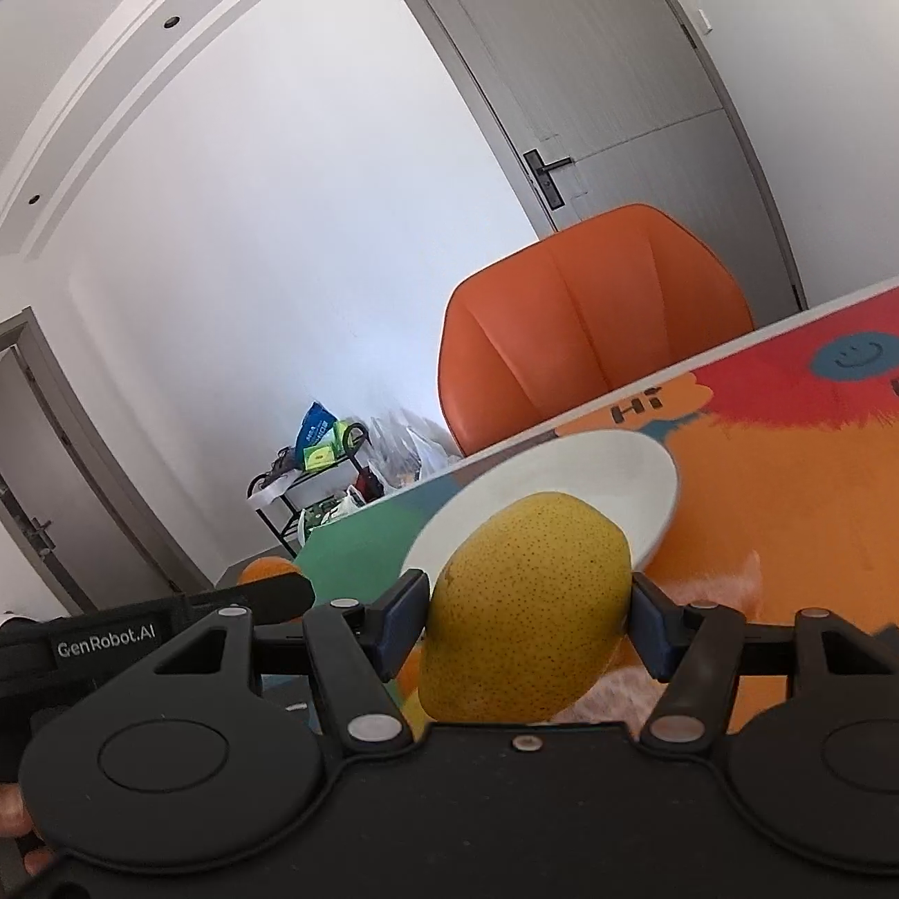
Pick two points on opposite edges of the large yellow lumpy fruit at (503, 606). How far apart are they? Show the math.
True size ≈ 4.7 cm
Edge pixels: (432, 597), (624, 624)
Size in the image = sqrt((624 - 432)^2 + (624 - 597)^2) = 194 px
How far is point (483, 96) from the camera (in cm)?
148.7
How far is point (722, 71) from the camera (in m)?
1.330
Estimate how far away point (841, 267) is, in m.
1.316
